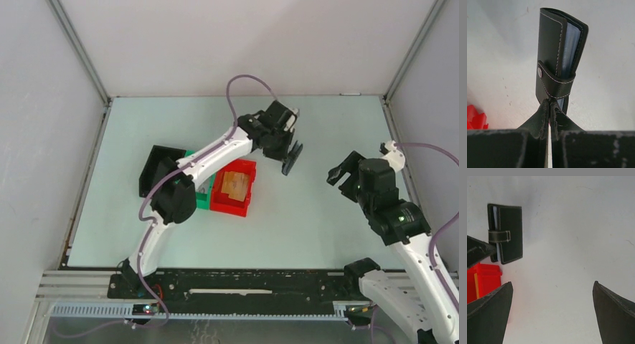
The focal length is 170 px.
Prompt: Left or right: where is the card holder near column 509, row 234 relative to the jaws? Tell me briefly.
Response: Left, as far as I can tell.

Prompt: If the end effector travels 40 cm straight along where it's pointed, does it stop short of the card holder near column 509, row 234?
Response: no

